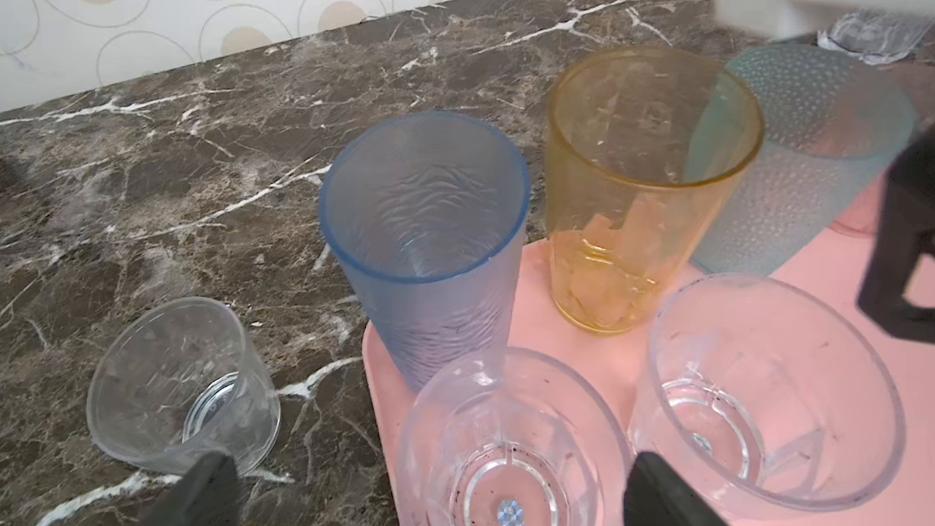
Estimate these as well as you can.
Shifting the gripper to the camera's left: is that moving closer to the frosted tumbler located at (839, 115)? No.
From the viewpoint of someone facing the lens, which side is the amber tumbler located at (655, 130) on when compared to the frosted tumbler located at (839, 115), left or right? Right.
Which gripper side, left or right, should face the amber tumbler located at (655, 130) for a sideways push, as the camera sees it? Right.
